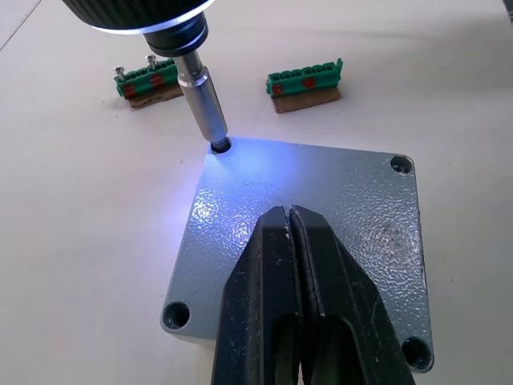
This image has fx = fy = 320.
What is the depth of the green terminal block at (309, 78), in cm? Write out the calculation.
Physical size ≈ 4.3 cm
Edges: (267, 88), (340, 72)
Apparent size = √((340 - 267)² + (88 - 72)²) = 75 px
Depth = focal length × physical size / apparent size = 320 × 4.3 / 75 = 18.3 cm
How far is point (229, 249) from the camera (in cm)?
9.6
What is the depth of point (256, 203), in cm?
10.7
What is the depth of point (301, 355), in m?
0.061
